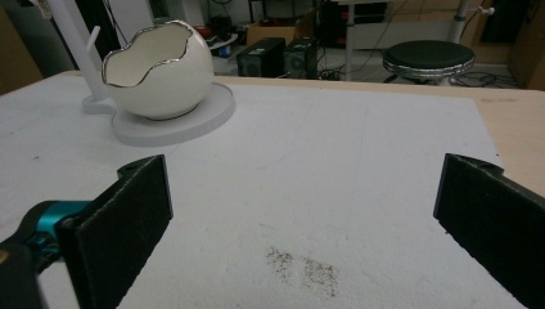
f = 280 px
Please compare pixel (427, 209) and the bowl near (158, 70) and say which is nearer to the camera.

Pixel (427, 209).

How far is pixel (292, 101) from the bowl near (158, 70)?

17.9 cm.

How far away from the viewer does pixel (100, 188) sit?

27.6 cm.

How far away does pixel (287, 40) sit from the point where this was shot?

248.8 cm.

Straight-line distance, pixel (377, 74) to pixel (81, 103)?

198.3 cm.

what depth is pixel (377, 74) at

204.5 cm.

How far away does pixel (81, 103) sit from the point where this was shot?

46.6 cm.

